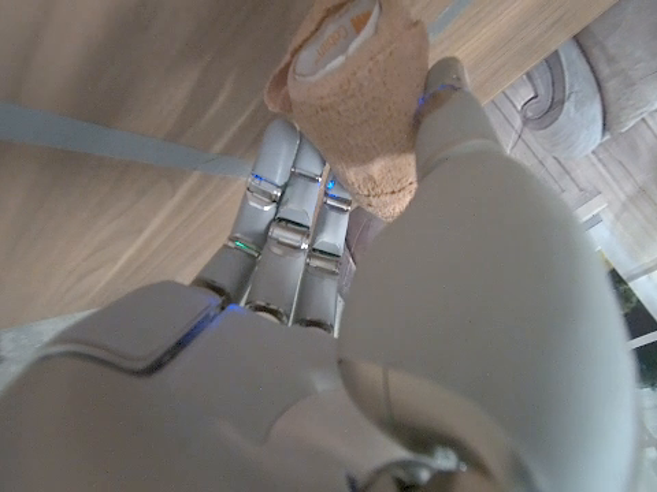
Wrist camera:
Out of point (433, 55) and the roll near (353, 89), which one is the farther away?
Point (433, 55)
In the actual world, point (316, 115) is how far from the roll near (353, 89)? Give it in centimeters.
1.5 centimeters
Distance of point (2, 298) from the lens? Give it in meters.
0.225 meters
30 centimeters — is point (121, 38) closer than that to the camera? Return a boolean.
True
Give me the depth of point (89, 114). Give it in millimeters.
143 millimeters
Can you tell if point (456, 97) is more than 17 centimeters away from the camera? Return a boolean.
False
